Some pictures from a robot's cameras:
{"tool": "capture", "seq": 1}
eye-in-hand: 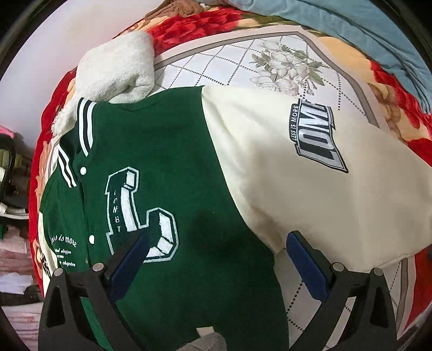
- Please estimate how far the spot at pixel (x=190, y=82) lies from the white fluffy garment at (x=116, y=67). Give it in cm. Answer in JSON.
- {"answer_cm": 16.5}
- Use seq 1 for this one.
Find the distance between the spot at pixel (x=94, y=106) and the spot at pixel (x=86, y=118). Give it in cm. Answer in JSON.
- {"answer_cm": 2.8}
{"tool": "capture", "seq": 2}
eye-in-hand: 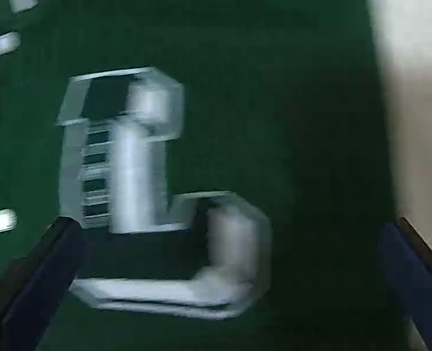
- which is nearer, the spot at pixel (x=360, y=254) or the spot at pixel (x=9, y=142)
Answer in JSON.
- {"answer": "spot at pixel (x=360, y=254)"}
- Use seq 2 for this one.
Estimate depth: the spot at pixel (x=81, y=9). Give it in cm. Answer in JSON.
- {"answer_cm": 20.0}
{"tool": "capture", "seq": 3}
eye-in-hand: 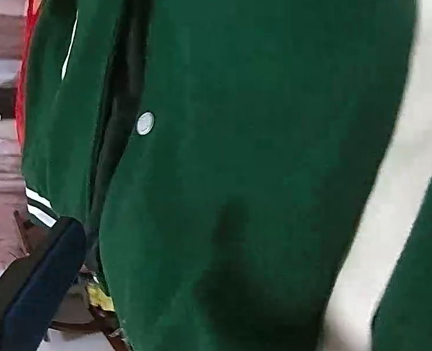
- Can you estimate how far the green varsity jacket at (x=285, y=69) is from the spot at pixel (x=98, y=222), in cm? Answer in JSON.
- {"answer_cm": 14.2}
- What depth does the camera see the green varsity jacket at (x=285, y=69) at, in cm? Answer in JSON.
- {"answer_cm": 12.6}
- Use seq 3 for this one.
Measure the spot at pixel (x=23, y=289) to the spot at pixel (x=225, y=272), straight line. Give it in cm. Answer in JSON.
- {"answer_cm": 8.6}
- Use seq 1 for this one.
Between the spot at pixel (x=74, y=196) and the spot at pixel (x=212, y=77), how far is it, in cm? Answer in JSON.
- {"answer_cm": 33.8}
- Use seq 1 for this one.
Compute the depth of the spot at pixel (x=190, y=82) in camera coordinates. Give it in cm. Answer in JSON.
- {"answer_cm": 24.7}
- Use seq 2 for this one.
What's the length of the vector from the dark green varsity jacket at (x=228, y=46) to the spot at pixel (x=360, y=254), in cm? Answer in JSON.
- {"answer_cm": 13.4}
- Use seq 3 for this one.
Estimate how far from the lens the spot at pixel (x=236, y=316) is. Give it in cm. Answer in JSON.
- {"answer_cm": 13.9}
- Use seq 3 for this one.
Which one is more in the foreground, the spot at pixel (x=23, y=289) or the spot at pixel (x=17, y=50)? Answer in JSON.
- {"answer": "spot at pixel (x=23, y=289)"}
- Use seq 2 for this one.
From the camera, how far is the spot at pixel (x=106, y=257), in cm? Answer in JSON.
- {"answer_cm": 19.4}
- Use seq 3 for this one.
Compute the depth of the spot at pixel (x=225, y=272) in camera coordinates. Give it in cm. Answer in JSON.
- {"answer_cm": 14.5}
